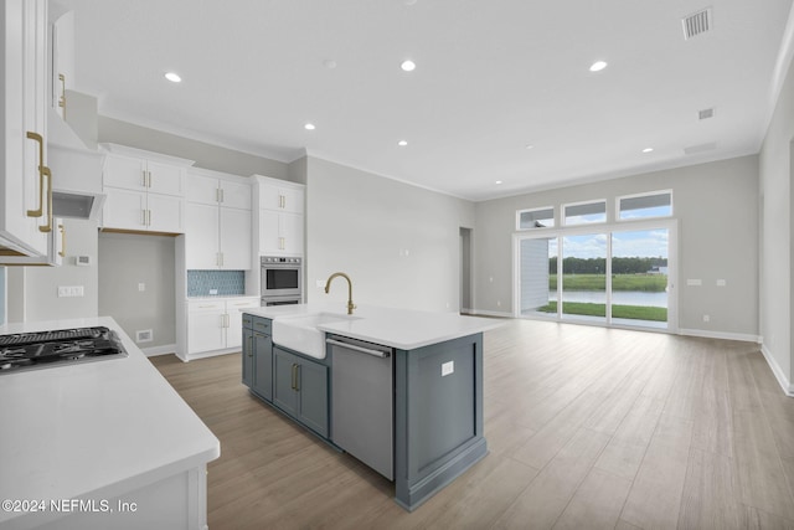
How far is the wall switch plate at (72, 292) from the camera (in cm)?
357.0
